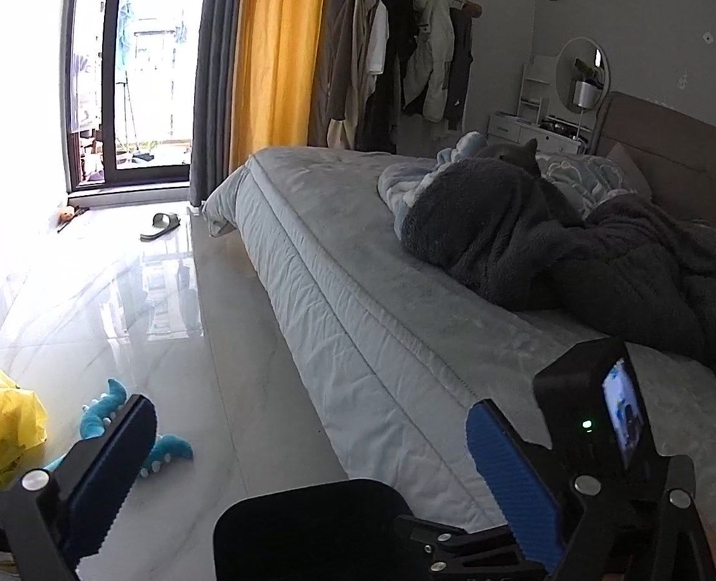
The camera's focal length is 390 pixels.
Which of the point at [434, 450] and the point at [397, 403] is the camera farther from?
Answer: The point at [397, 403]
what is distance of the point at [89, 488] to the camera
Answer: 6.3 centimeters
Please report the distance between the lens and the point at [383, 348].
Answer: 46.0 centimeters
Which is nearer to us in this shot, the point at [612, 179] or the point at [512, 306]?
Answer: The point at [512, 306]
